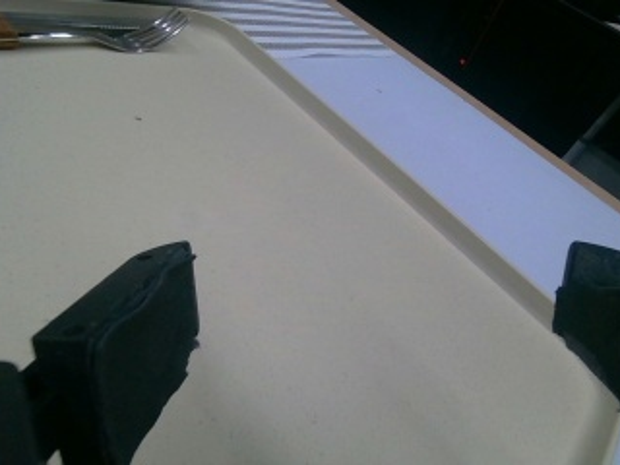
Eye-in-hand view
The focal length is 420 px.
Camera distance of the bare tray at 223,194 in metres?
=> Depth: 0.212 metres.
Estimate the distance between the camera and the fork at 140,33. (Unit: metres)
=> The camera is 0.295 metres from the fork at 140,33.
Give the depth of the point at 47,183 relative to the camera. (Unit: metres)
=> It's about 0.182 metres away.
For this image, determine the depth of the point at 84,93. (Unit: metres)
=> 0.232 metres or so.
